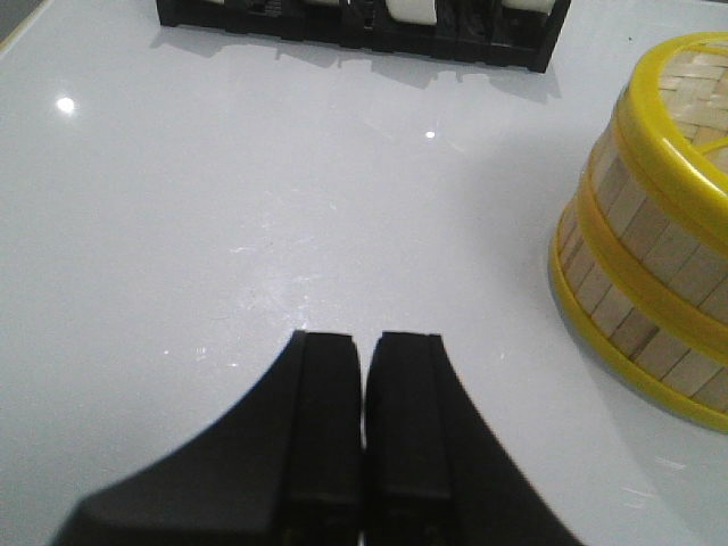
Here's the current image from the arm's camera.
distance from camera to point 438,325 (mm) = 364
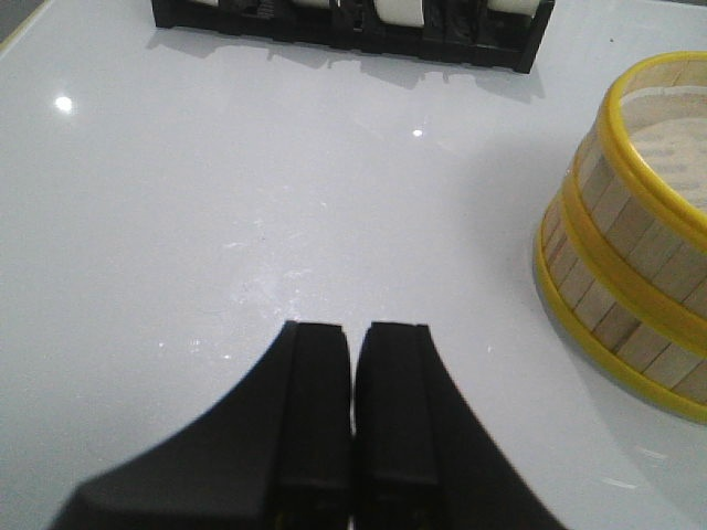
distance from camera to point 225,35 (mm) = 581
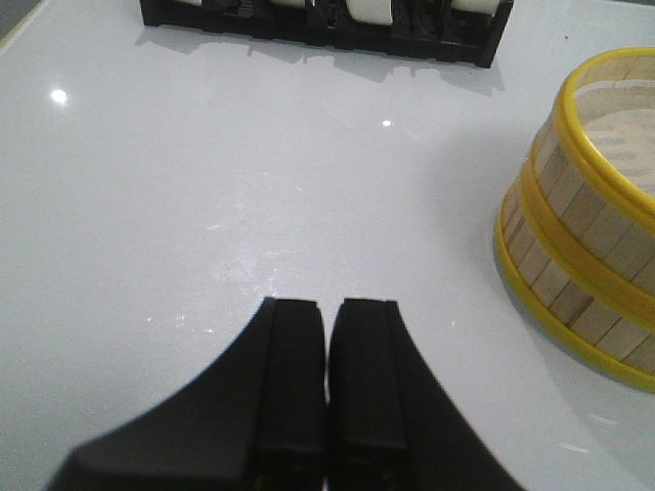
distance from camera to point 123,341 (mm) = 322
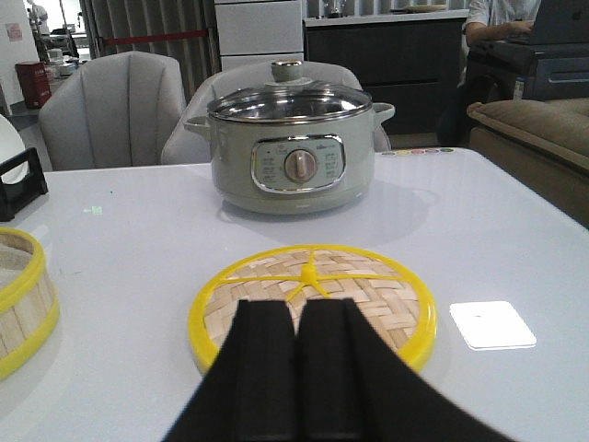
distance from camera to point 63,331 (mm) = 425
